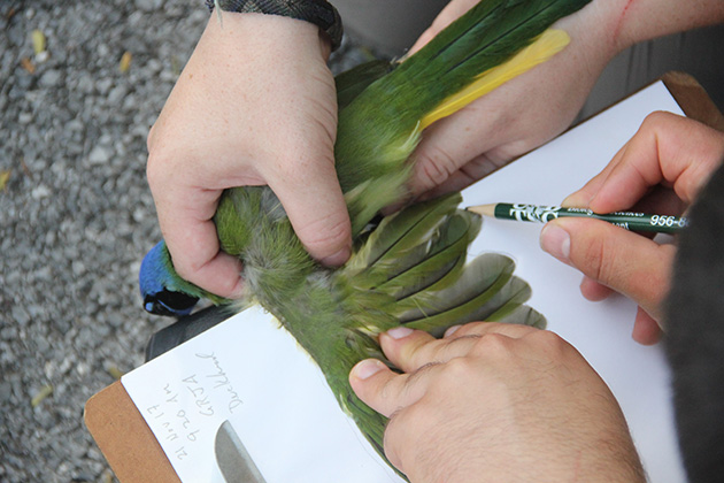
(1) camera to the green pencil at (x=560, y=212) distance pls
No need to be exact. Answer in a sentence.
Solution: I'd estimate 18 inches.
(2) Which lies at a shorter distance from the camera: point (x=456, y=292) or point (x=659, y=53)? Answer in a sentence.
Solution: It's point (x=456, y=292).
(3) In three-dimensional space, how far apart are point (x=240, y=353) and the green pencil at (x=560, y=212)? No need to be exact. Tell me briefly.
Solution: Looks like 7 inches.
(4) What distance is point (x=289, y=113) from the camera at? No need to be exact. Answer in a sentence.
Solution: It's 18 inches away.
(5) Give me the range from the camera to point (x=240, y=353). No need to be exact. Answer in a sentence.
Solution: The camera is 19 inches from point (x=240, y=353).
(6) Point (x=659, y=53) and point (x=289, y=113): distance? No need to be exact. Tell me briefly.
Solution: About 9 inches apart.
